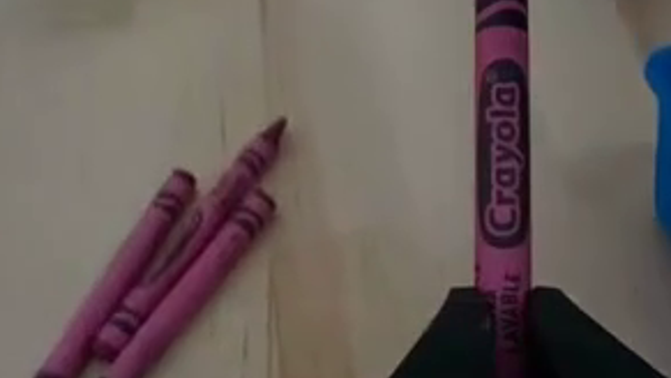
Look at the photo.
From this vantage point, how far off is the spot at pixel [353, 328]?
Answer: 20.7 cm
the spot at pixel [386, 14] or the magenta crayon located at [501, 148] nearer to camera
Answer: The magenta crayon located at [501, 148]
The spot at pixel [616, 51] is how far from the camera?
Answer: 25.9 cm
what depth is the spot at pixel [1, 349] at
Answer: 21.6 cm
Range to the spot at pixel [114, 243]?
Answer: 23.3 cm
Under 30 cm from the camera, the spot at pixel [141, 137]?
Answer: Yes
